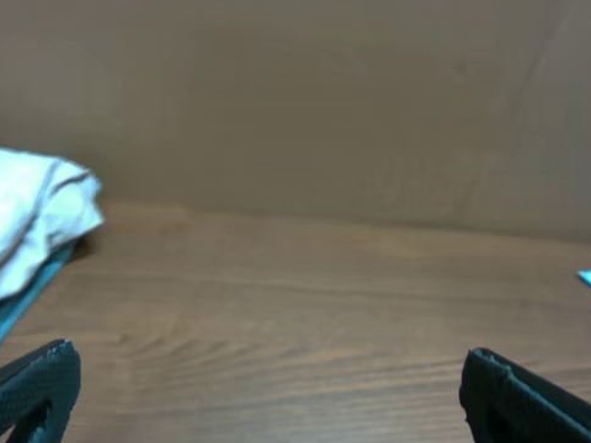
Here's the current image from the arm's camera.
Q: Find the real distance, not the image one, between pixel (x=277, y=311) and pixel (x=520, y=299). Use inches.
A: 12.7 in
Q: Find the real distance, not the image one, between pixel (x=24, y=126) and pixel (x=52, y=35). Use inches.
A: 5.3 in
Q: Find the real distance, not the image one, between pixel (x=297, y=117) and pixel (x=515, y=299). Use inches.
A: 14.5 in
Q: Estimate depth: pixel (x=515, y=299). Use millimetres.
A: 530 mm
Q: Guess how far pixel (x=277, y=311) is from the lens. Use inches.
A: 17.5 in
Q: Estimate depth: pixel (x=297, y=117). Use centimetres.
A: 52.7 cm
